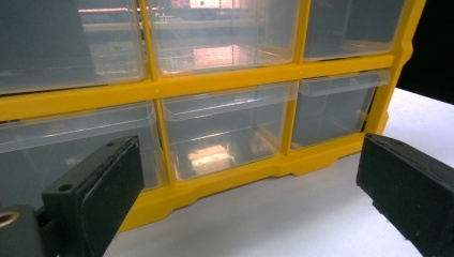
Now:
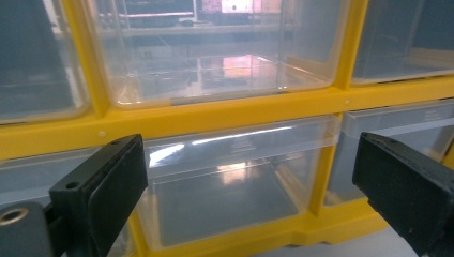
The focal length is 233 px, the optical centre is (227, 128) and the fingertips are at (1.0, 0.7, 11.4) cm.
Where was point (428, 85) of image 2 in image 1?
[352, 62]
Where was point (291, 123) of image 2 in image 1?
[267, 86]
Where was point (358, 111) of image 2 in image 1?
[308, 79]
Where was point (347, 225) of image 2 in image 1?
[307, 160]
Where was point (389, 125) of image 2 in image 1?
[328, 88]
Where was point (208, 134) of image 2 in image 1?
[216, 92]
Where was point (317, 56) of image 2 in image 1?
[281, 44]
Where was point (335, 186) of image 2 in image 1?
[297, 139]
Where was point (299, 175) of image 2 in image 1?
[273, 129]
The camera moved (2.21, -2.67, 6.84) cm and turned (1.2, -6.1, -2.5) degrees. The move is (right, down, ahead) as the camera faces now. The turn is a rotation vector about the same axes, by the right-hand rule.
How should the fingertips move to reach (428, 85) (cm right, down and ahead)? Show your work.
In image 1: (352, 62)
Lens distortion: small
Corrected for the turn = (352, 62) rotated by (-1.2, 6.1, 2.5) degrees = (388, 69)
Parallax in x = 388 - 428 = -40 px
Pixels from centre = 388 - 227 = 161 px
Depth = (focal length * move right - pixels from centre * move ahead) / parallax = (233 * 2.21 - 161 * 6.84) / (-40) = (514.93 - 1101.24) / (-40) = -586.31 / (-40) = 14.7 cm
Right of the camera ≈ 12.9 cm
Down from the camera ≈ -2.8 cm
Offset = (right, down, depth) - fingertips = (12.9, -2.8, 14.7) - (1.0, 0.7, 11.4) = (11.9, -3.5, 3.3) cm
Between the fingers? no
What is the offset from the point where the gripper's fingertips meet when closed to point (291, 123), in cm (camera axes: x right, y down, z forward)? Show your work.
In image 1: (267, 86)
Lens distortion: small
Corrected for the turn = (267, 86) rotated by (-1.2, 6.1, 2.5) degrees = (295, 92)
Parallax in y = 92 - 123 = -31 px
Pixels from centre = 92 - 128 = -36 px
Depth = (focal length * move down - pixels from centre * move ahead) / parallax = (233 * (-2.67) - (-36) * 6.84) / (-31) = (-622.11 - (-246.24)) / (-31) = -375.87 / (-31) = 12.1 cm
Right of the camera = (x - centre x) * depth / focal length = (291 - 227) * 12.1 / 233 = 3.3 cm
Down from the camera = (y - centre y) * depth / focal length = (123 - 128) * 12.1 / 233 = -0.3 cm
Offset = (right, down, depth) - fingertips = (3.3, -0.3, 12.1) - (1.0, 0.7, 11.4) = (2.3, -1.0, 0.7) cm
Between the fingers? maybe
